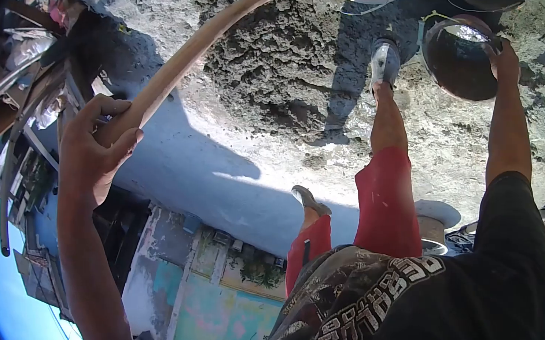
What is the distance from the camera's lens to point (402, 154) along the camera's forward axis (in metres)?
0.561

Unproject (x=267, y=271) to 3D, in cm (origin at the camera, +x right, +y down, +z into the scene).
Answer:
(-15.7, 210.7, 437.9)

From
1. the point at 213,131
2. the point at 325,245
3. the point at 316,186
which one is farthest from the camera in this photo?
the point at 316,186

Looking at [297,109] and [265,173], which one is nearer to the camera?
[297,109]

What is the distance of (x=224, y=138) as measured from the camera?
5.136 feet

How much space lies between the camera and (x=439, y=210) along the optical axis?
1394mm

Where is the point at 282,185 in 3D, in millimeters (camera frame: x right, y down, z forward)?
(84, 128, 1889)

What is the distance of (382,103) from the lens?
0.701 meters

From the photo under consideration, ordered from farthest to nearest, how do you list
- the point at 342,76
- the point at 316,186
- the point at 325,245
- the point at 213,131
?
the point at 316,186 > the point at 213,131 > the point at 342,76 > the point at 325,245

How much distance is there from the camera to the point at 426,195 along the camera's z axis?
53.18 inches

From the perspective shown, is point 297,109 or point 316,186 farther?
point 316,186

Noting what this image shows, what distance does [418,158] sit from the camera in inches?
43.02

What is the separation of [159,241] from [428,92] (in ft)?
17.945

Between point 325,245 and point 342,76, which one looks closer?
point 325,245

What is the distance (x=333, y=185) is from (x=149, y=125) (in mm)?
1641

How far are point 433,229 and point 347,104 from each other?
127.8 centimetres

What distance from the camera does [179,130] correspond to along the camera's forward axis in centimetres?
171.2

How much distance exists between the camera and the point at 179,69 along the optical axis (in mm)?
261

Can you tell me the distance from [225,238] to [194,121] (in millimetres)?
3422

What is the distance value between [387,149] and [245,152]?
1167 mm

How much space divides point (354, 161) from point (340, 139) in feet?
0.709

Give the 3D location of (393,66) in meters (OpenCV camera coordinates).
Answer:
(0.435, -0.392, 0.689)

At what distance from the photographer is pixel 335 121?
108.4 centimetres
